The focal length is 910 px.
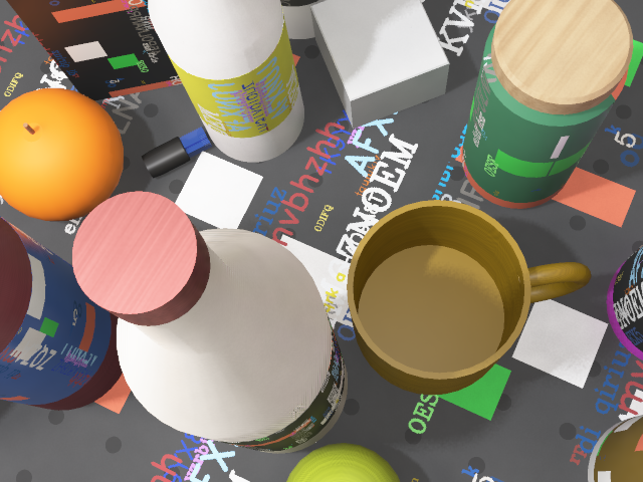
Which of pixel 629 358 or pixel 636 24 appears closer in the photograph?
pixel 629 358

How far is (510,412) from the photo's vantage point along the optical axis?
0.492 metres

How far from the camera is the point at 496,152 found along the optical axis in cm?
44.9

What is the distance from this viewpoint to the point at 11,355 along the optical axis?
1.231 ft

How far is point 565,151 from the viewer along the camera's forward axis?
0.428 m

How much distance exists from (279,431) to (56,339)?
0.395ft

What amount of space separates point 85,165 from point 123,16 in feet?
0.265

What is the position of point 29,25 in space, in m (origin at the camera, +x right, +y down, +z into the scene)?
(-0.149, -0.110, 0.463)

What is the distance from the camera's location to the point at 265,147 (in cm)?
51.9

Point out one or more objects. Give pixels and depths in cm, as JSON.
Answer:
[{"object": "mug", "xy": [444, 294], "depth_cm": 50.7}, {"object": "bottle", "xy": [213, 325], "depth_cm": 25.4}, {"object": "box", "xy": [380, 55], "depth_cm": 50.5}, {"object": "plug", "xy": [175, 152], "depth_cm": 53.0}]

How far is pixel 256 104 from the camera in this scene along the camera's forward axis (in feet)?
1.521

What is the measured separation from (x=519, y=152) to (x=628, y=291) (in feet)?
0.309

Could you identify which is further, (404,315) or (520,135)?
(404,315)

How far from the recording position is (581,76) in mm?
379

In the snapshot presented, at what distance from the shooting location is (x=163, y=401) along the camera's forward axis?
0.303 metres

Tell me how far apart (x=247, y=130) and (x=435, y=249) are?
12.5 centimetres

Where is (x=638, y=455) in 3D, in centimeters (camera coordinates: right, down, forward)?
(13.6, 9.2, 38.8)

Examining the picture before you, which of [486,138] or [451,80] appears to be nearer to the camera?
[486,138]
